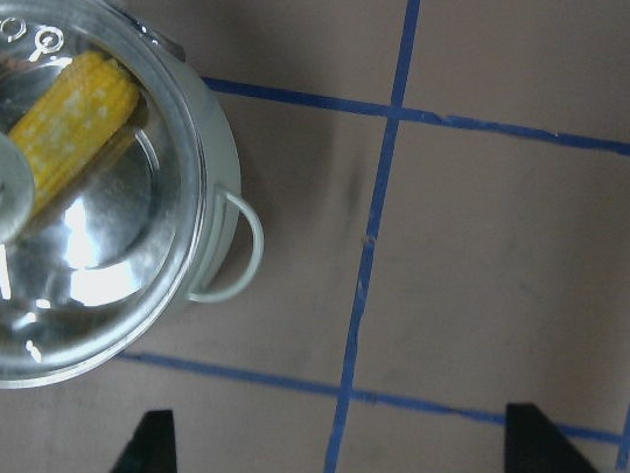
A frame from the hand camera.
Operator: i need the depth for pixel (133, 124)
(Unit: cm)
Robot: About 37.7 cm
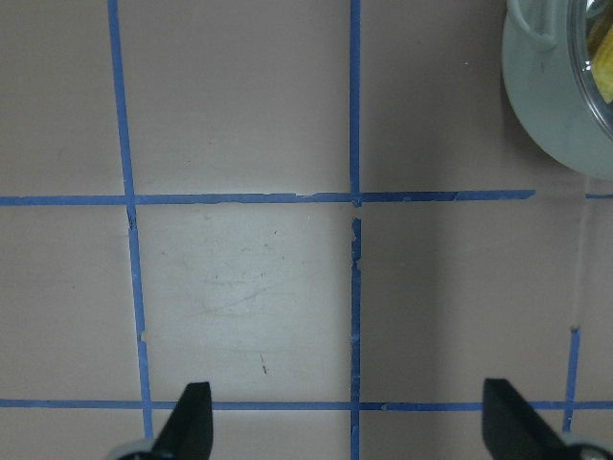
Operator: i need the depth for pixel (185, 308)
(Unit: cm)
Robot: About 48.6 cm
